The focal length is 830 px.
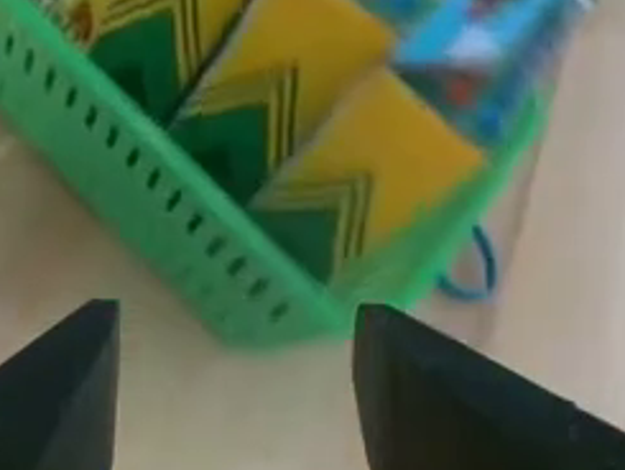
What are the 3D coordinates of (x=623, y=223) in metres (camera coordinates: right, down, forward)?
(0.117, -0.005, 0.340)

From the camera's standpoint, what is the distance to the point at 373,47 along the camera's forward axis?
0.16 meters

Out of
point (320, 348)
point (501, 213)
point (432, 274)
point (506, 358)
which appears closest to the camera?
point (432, 274)

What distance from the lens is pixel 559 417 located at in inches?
3.05

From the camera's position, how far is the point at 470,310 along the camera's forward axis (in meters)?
0.28

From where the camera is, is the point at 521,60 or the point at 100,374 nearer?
the point at 100,374

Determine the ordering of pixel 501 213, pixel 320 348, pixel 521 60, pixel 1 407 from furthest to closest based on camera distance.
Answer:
pixel 501 213, pixel 320 348, pixel 521 60, pixel 1 407

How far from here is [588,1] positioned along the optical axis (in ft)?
0.64

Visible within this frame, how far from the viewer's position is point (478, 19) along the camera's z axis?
16.9 centimetres

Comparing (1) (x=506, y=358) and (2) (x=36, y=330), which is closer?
(2) (x=36, y=330)

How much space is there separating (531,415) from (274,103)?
119 millimetres

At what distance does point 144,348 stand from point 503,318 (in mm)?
127

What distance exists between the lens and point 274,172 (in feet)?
0.64

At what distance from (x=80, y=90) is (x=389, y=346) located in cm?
11.6

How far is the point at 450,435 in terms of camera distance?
0.08m

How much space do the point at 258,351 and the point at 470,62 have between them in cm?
10.6

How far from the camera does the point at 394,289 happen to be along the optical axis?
19.9cm

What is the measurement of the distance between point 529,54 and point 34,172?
0.426 feet

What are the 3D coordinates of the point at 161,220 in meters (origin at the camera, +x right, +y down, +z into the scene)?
(-0.038, -0.003, 0.202)

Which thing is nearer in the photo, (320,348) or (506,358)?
(320,348)

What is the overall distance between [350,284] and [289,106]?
4.7 centimetres

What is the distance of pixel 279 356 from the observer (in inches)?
9.27

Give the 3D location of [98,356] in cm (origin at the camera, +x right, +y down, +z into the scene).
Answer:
(-2.2, 1.3, 8.4)
